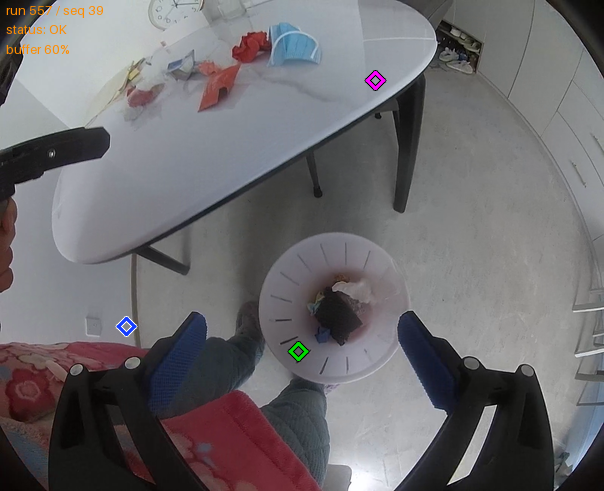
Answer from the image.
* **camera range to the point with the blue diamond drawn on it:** 1.031 m
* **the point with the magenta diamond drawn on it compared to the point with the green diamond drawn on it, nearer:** the point with the magenta diamond drawn on it
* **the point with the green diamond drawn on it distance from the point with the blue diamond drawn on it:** 1.219 m
